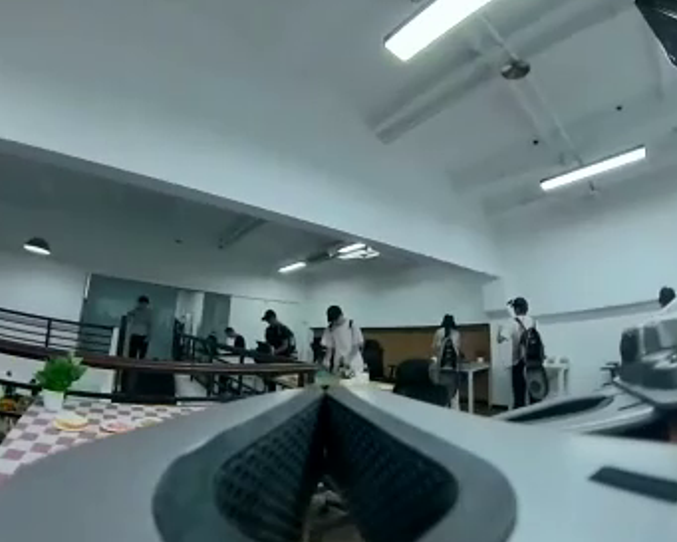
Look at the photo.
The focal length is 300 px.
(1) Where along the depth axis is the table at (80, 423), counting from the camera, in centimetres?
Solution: 89
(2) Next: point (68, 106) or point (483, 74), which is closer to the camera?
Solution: point (68, 106)
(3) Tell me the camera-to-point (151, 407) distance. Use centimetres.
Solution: 142
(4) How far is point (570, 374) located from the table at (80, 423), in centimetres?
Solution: 512
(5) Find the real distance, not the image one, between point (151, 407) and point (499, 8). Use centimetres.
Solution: 371
